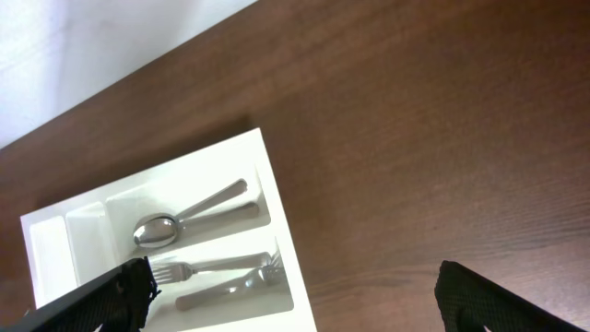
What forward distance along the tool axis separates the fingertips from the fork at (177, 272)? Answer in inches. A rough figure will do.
10 inches.
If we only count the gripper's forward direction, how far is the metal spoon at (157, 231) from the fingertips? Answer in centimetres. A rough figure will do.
28 centimetres.
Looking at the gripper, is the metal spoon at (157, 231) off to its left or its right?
Left.
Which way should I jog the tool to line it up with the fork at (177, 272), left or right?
Left.
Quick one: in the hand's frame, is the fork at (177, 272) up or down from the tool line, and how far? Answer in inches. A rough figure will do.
10 inches down.
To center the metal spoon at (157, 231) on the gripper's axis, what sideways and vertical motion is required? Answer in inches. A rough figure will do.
8 inches left, 8 inches down.
